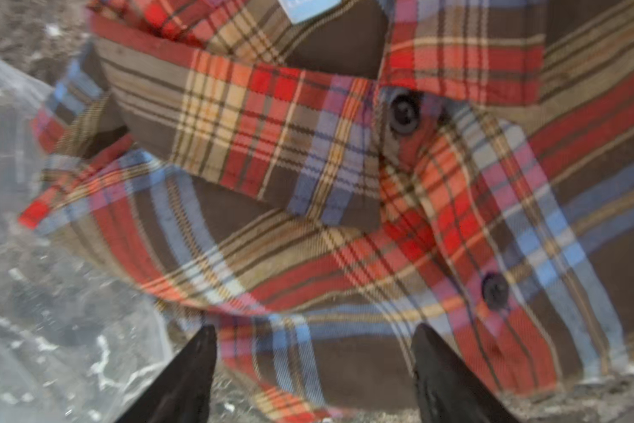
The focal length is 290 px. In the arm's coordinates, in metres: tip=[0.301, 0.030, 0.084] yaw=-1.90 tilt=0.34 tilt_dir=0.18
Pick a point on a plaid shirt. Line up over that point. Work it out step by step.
Plaid shirt: at (312, 228)
Going straight down, the gripper lands at: (325, 294)
Gap right in the image ~ -0.006 m
Gap up in the image ~ 0.029 m
Image right, in the arm's axes = (cos(yaw), sin(yaw)) = (cos(-1.90), sin(-1.90)) = (-0.323, -0.946)
Image up, in the arm's axes = (-sin(yaw), cos(yaw)) = (0.946, -0.323)
Move = gap right * image right + gap up * image up = -0.006 * (-0.323, -0.946) + 0.029 * (0.946, -0.323) = (0.029, -0.004) m
New position = tip + move = (0.301, 0.030) + (0.029, -0.004) = (0.330, 0.026) m
Length of the move = sqrt(0.029**2 + (-0.004)**2) = 0.029 m
Already lined up (within 0.02 m)? 0.029 >= 0.02, so no
